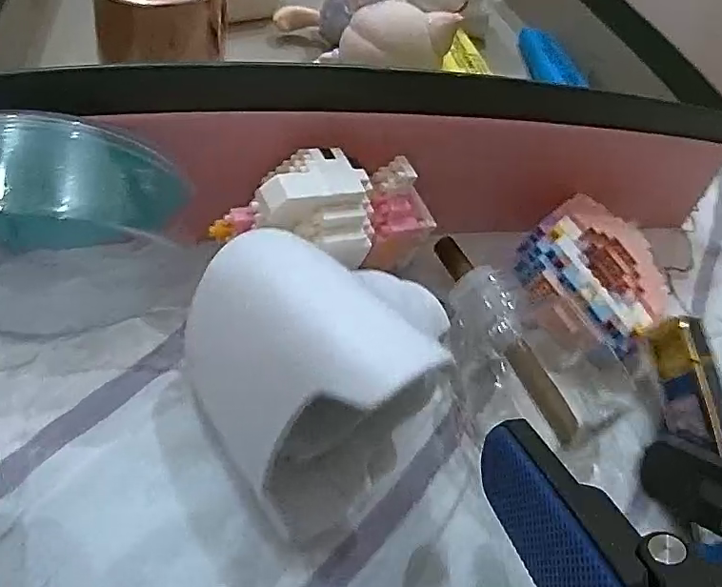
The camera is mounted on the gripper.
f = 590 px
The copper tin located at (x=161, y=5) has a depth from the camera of 0.15 m.
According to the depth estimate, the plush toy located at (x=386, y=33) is 0.20 m from the camera.
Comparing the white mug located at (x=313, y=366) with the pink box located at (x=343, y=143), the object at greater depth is the pink box.
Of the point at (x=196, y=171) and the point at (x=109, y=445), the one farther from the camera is the point at (x=196, y=171).
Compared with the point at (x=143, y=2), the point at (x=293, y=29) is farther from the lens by 0.09 m.
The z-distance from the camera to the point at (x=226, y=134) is 0.14 m.
